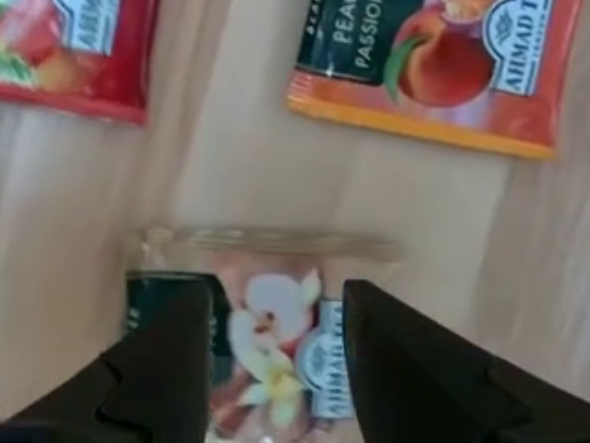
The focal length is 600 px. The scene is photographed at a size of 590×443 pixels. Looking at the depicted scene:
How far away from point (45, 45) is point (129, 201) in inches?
1.75

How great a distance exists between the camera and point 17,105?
0.474 ft

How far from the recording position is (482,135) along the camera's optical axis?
0.558ft

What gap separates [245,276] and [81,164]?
5.3 centimetres

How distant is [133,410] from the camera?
0.061 meters

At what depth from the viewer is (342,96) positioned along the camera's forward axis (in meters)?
0.161

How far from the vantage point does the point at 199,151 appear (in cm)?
15.6

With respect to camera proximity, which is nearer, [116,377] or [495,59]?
[116,377]

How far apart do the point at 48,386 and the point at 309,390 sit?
71 millimetres

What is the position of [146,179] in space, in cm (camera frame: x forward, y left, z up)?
(15.4, 3.9, 1.1)

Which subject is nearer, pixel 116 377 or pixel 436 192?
pixel 116 377

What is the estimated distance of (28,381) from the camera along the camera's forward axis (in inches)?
5.99

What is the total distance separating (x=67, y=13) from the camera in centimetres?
14.1

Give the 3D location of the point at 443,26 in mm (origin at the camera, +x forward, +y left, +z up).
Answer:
(164, -39, 52)

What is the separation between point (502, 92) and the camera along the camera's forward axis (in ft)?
0.557

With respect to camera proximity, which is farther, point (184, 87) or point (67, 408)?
point (184, 87)

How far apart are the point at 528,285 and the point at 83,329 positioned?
0.127 metres
